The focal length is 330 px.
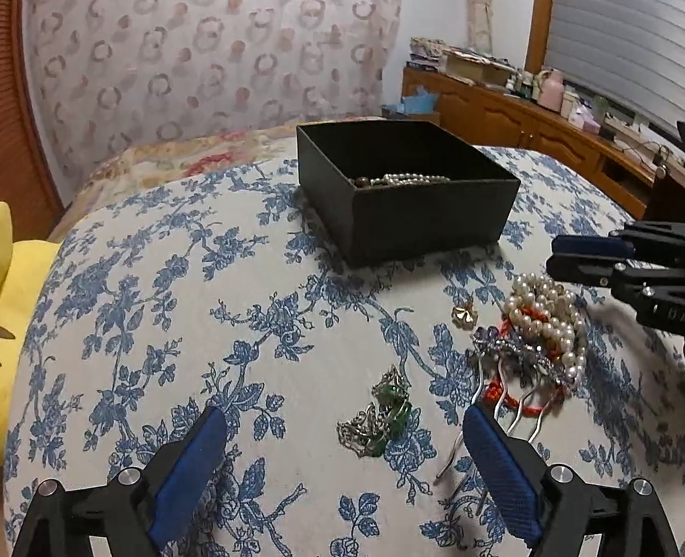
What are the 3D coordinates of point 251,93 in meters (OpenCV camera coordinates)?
(-0.560, -1.178, 1.757)

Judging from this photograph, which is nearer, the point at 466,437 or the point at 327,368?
the point at 466,437

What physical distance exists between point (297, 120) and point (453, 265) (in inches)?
82.78

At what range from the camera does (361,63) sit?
1.844m

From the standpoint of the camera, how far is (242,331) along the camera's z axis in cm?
16.8

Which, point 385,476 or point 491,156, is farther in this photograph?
point 491,156

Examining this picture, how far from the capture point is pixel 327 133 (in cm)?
26.0

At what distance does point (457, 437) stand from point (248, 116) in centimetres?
215.3

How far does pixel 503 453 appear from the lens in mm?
76

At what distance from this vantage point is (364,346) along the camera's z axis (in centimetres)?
16.3

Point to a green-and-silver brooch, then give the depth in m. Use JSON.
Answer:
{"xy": [380, 417], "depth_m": 0.135}

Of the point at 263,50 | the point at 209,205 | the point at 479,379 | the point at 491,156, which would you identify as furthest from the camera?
the point at 263,50

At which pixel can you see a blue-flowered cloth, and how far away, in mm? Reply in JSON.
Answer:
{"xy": [145, 298], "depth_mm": 184}

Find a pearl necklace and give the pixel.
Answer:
[549, 314]

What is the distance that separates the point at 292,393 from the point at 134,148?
1.419m

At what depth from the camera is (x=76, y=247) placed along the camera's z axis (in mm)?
231

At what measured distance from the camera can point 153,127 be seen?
1608 mm

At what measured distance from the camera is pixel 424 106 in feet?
5.824

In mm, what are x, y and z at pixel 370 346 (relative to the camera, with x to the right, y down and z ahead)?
(14, 34, 163)

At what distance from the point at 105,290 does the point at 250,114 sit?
2013 mm
